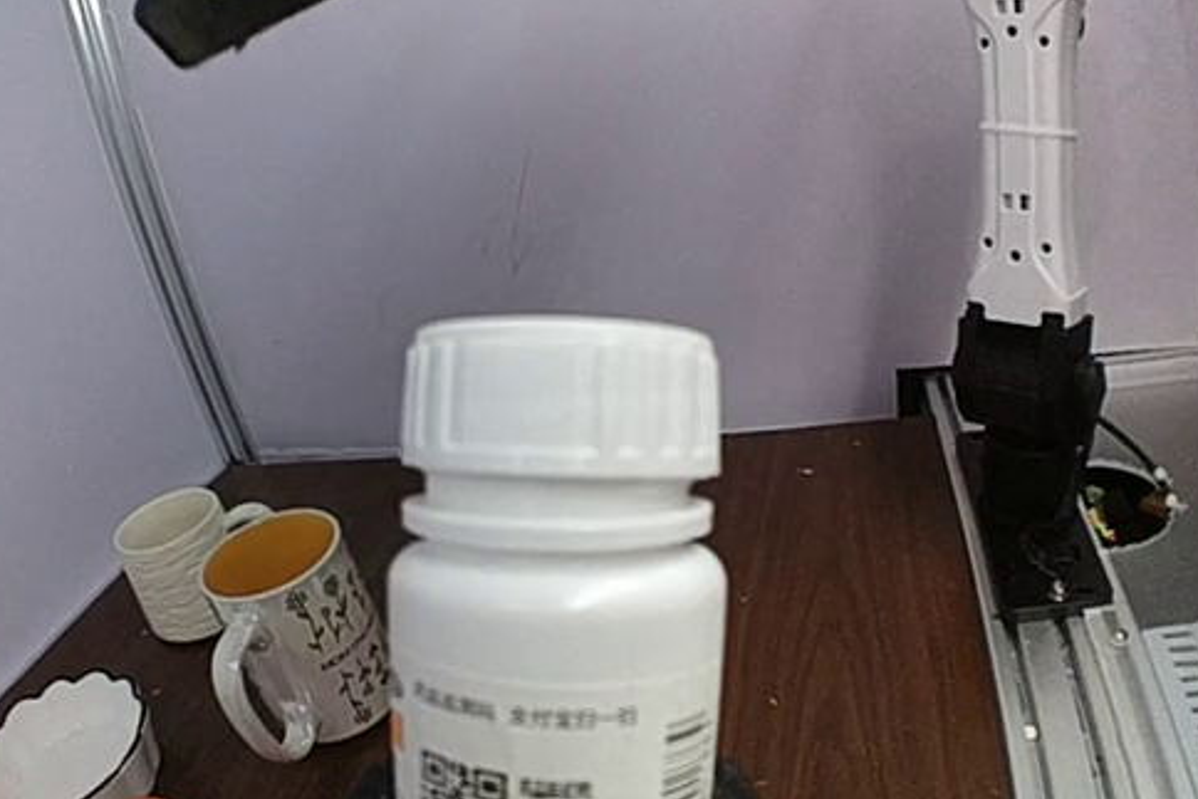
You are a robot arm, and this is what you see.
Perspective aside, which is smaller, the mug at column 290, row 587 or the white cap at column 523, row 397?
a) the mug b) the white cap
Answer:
b
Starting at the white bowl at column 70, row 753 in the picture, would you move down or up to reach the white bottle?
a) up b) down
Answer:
a
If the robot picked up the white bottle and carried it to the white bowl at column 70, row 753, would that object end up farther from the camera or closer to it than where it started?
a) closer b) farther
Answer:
b
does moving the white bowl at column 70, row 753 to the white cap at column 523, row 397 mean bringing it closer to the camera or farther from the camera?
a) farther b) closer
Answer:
b
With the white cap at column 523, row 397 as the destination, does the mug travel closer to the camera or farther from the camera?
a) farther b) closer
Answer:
b
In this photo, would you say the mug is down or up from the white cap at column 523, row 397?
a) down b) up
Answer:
a
